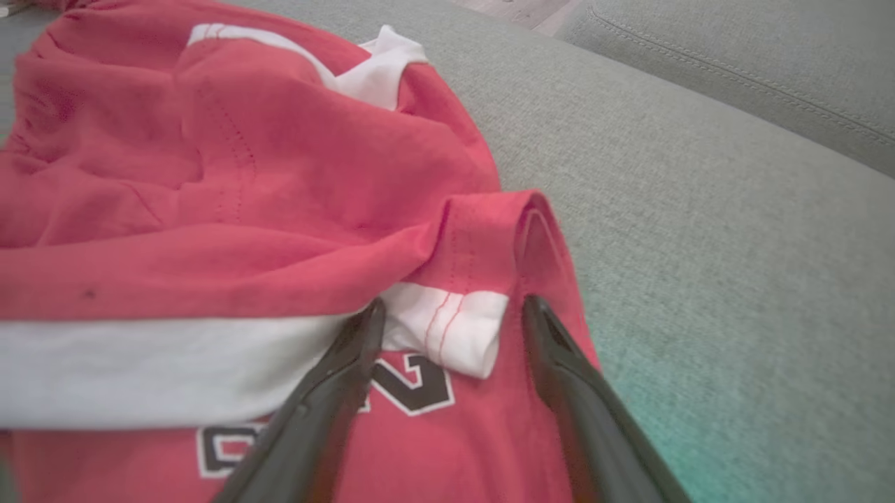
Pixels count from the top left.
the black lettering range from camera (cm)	8.8
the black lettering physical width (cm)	1.7
